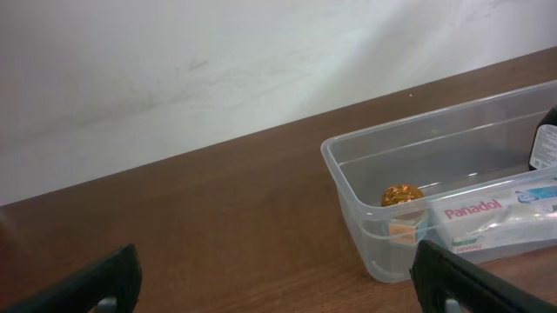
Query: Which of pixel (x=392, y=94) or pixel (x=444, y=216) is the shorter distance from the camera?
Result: Pixel (x=444, y=216), I think.
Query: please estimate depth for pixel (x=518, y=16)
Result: Looks like 61.2 cm.
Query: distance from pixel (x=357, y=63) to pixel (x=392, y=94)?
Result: Estimated: 11.3 cm.
